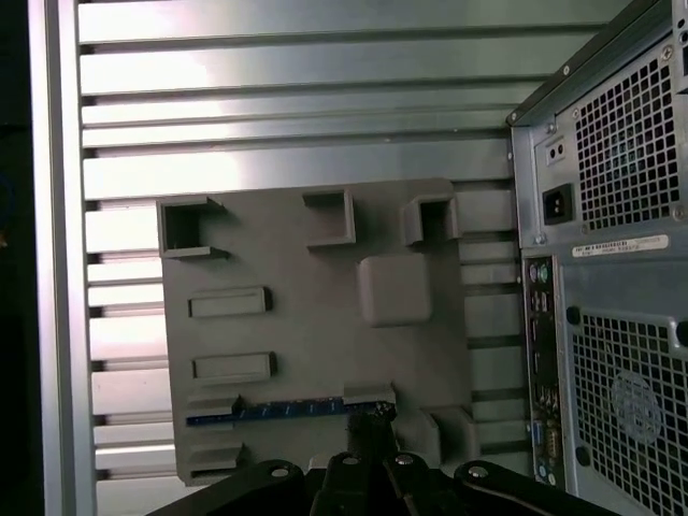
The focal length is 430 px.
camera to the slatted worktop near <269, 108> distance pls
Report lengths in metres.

0.321m

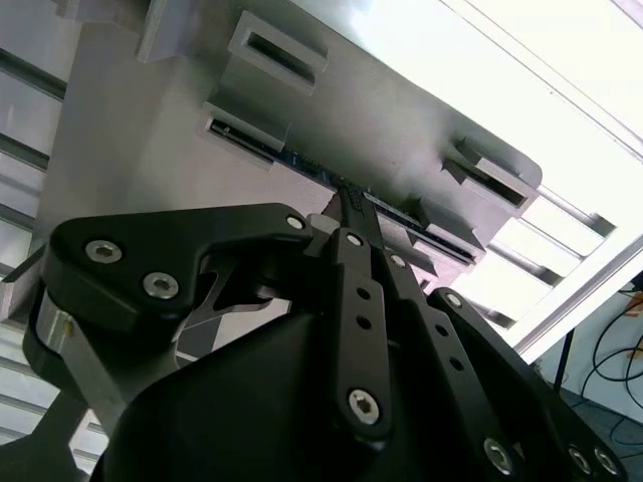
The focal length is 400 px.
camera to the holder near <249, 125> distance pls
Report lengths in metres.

0.159m

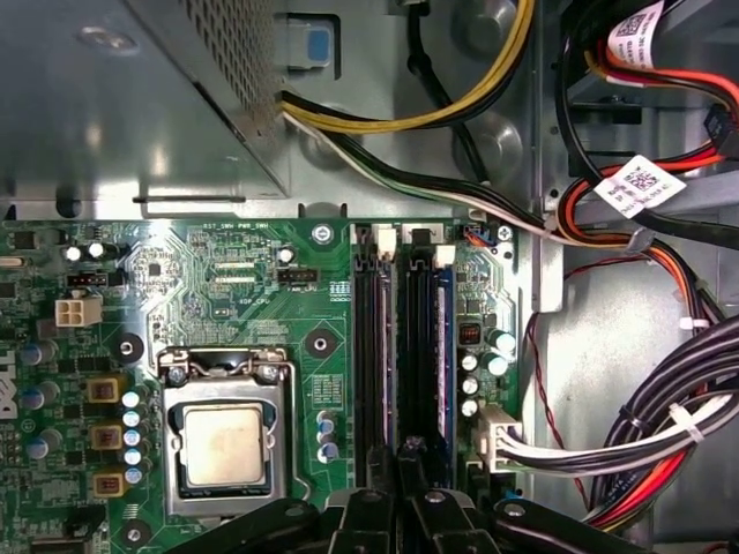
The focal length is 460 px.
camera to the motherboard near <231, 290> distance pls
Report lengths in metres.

0.179m

